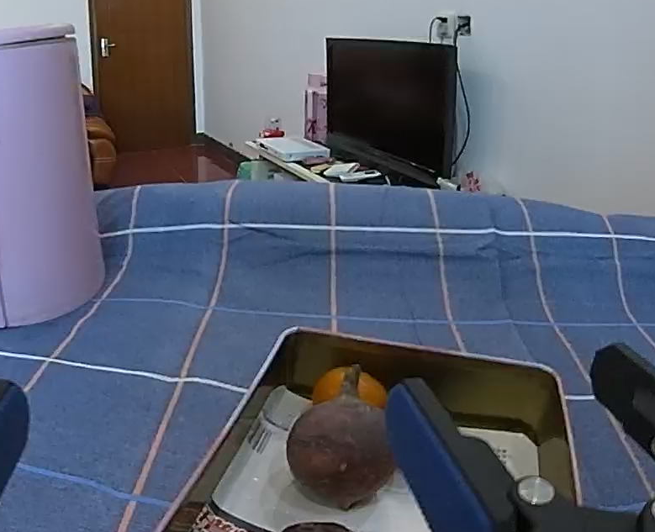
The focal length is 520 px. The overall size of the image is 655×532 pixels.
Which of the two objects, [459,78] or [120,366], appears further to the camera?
[459,78]

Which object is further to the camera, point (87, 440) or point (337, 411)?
point (87, 440)

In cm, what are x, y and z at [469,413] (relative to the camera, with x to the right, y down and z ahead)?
(8.1, 8.0, 27.0)

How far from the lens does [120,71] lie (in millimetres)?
3760

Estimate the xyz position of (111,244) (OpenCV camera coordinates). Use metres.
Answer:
(-0.192, -0.018, 0.430)

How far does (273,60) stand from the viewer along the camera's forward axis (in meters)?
2.915

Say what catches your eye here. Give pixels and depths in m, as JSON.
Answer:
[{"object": "tall pink plastic kettle", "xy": [5, 178], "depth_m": 0.283}]

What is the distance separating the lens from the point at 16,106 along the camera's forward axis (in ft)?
0.896

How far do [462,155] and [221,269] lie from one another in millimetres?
1527

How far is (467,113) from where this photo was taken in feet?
5.593

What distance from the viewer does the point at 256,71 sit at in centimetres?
317.0

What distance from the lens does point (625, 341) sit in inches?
14.23

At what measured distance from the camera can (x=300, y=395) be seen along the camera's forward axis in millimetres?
284

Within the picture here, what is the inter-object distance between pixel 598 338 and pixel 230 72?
362.2 centimetres

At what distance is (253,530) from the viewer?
197 millimetres

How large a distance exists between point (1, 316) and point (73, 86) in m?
0.176

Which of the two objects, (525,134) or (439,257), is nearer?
(439,257)

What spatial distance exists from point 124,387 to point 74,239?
0.443ft
